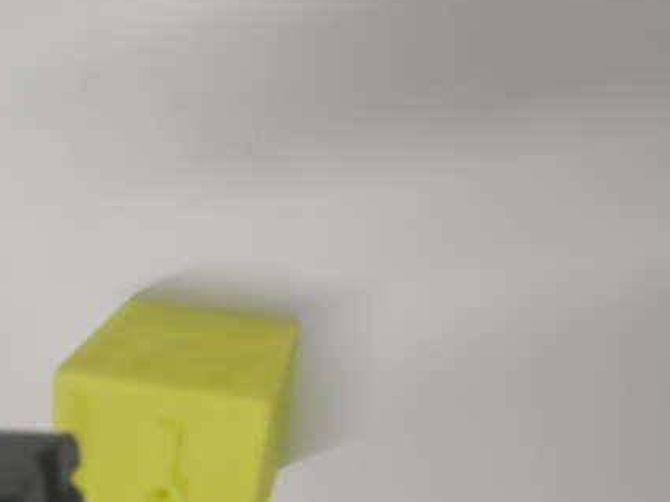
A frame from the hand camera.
the point at <239, 135> observed depth: 24cm
point-to-point distance the point at <239, 135>–the point at <270, 475>: 10cm
camera range to the point at <18, 217>: 25cm
